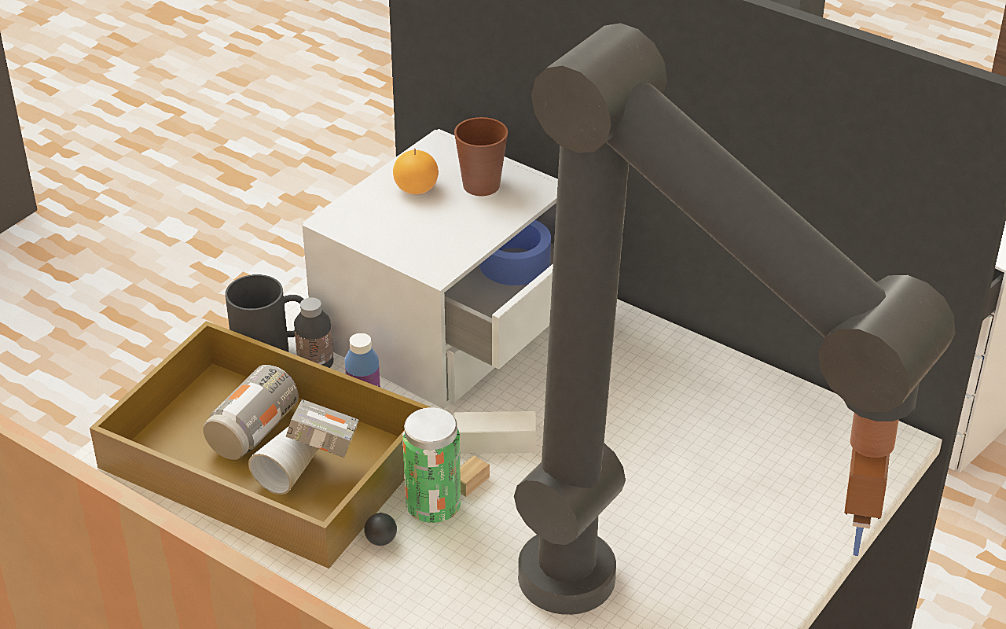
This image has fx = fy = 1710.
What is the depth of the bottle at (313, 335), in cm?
259.2
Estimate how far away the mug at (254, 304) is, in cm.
261.8
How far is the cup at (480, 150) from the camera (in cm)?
247.7
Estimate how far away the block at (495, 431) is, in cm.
235.1
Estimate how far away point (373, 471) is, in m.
2.237
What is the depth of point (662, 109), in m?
1.679
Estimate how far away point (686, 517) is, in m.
2.277
